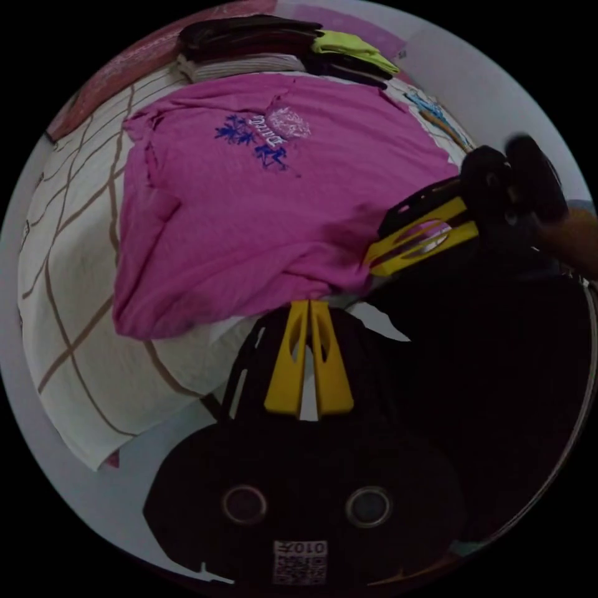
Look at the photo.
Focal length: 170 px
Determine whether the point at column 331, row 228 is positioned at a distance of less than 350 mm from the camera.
yes
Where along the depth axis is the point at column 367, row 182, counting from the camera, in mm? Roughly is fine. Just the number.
229
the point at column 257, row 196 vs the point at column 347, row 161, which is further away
point at column 347, row 161
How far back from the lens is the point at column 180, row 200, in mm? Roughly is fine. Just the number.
164
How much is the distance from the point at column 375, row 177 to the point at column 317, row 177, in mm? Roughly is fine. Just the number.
114
